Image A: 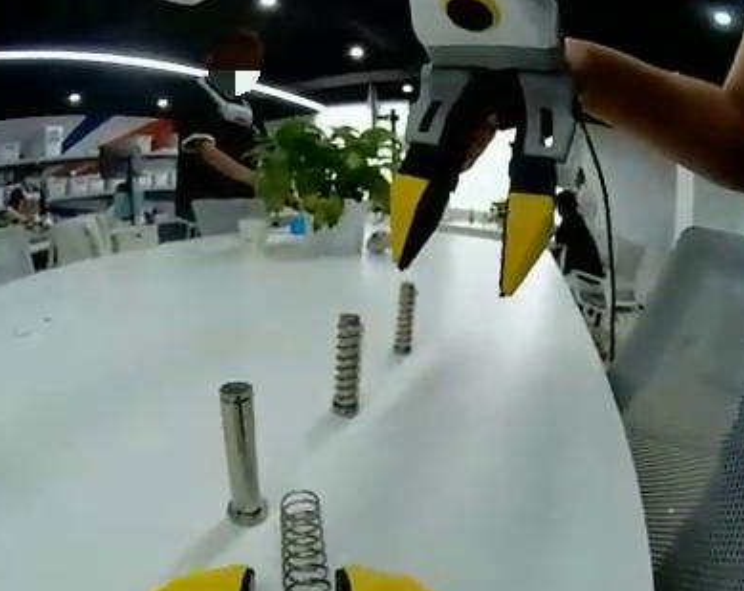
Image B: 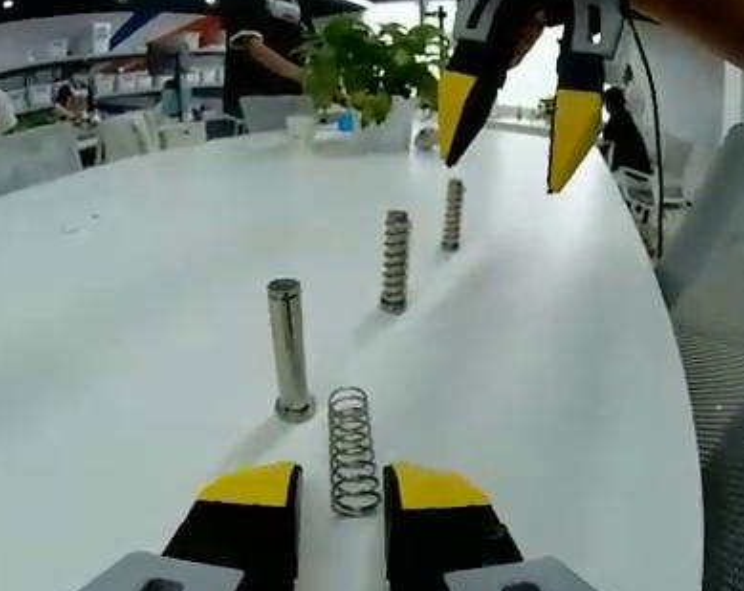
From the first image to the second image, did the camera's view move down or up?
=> down
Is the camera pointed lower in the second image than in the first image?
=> yes
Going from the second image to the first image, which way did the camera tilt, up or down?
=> up
